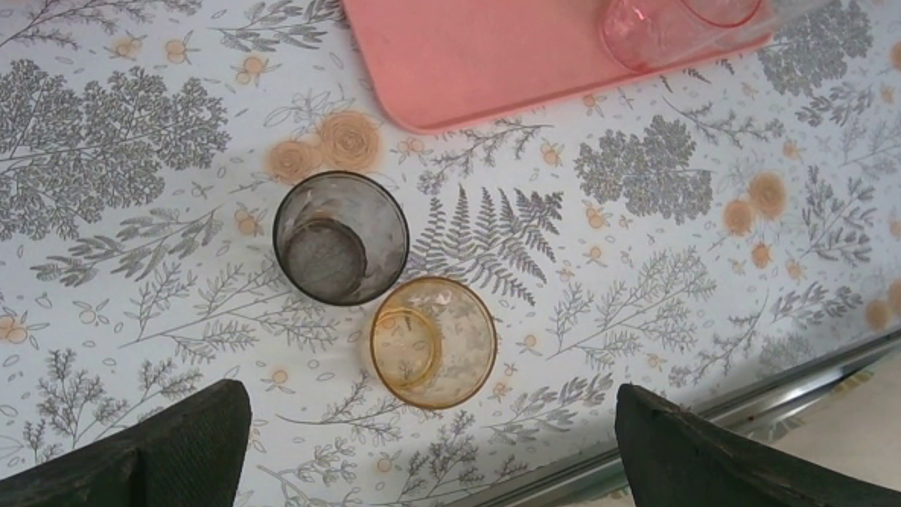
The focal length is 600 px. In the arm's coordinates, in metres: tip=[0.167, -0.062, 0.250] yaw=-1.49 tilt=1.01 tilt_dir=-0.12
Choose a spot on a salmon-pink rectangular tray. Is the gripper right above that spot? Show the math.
Salmon-pink rectangular tray: at (463, 51)
Where the gripper would land: (318, 388)
Gap right in the picture ~ 0.099 m
Gap up in the picture ~ 0.244 m
Picture right, in the arm's axes = (cos(yaw), sin(yaw)) = (cos(-1.49), sin(-1.49)) = (0.081, -0.997)
Picture up, in the arm's axes = (-sin(yaw), cos(yaw)) = (0.997, 0.081)
Move = gap right * picture right + gap up * picture up = 0.099 * (0.081, -0.997) + 0.244 * (0.997, 0.081) = (0.251, -0.079) m
New position = tip + move = (0.167, -0.062) + (0.251, -0.079) = (0.418, -0.141) m
Length of the move = sqrt(0.251**2 + (-0.079)**2) = 0.263 m
Lined up (within 0.02 m)? 0.263 >= 0.02, so no
